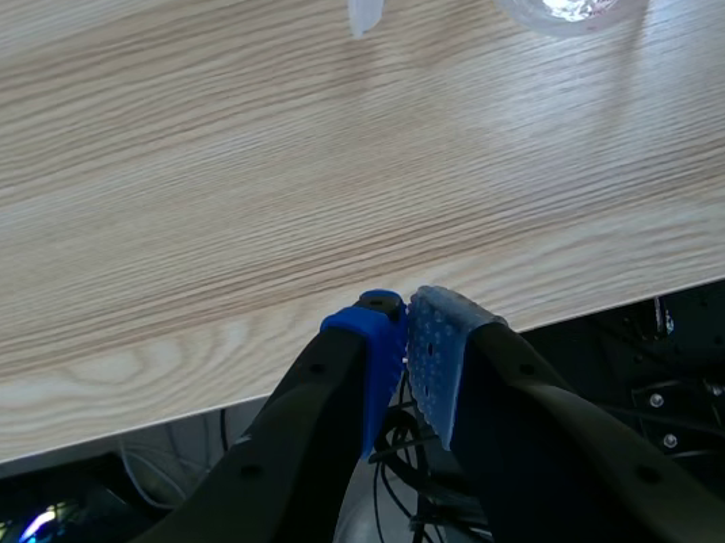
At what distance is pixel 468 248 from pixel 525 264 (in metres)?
0.024

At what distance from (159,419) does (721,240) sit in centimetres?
24.2

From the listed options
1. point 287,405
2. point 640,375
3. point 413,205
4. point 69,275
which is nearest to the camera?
point 287,405

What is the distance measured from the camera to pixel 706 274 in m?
0.203

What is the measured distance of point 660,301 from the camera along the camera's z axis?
401 millimetres

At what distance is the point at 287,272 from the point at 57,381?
0.390 ft

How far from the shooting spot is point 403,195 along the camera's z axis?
0.230m

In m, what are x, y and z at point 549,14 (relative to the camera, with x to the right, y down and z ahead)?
(0.081, -0.112, 0.233)

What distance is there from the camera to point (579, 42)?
0.751 ft

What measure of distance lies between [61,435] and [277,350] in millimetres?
108

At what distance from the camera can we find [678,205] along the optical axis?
210mm

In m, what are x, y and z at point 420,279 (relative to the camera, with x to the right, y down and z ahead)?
(0.024, 0.003, 0.222)

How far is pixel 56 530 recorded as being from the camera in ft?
2.957

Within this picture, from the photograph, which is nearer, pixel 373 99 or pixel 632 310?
pixel 373 99

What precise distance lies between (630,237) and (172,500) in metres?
0.967

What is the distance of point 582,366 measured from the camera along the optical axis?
405 mm

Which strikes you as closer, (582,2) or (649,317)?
(582,2)

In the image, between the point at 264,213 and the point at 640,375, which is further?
the point at 640,375

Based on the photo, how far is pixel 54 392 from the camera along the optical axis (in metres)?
0.241

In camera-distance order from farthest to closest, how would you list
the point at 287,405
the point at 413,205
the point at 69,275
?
1. the point at 69,275
2. the point at 413,205
3. the point at 287,405

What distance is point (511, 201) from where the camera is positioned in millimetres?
222

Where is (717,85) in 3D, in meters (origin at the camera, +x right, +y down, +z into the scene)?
(0.144, -0.075, 0.216)

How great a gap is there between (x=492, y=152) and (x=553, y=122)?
0.028 metres
